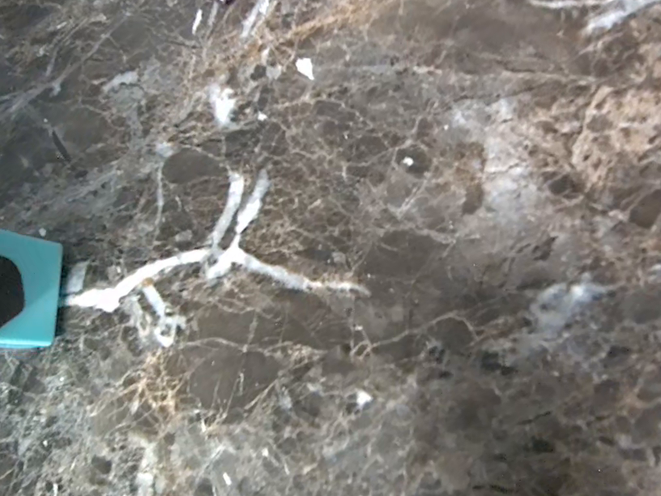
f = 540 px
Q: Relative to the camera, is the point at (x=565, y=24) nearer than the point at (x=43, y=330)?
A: Yes.
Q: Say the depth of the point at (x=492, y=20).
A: Approximately 6.0 inches.
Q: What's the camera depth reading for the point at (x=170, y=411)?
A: Approximately 6.7 inches.
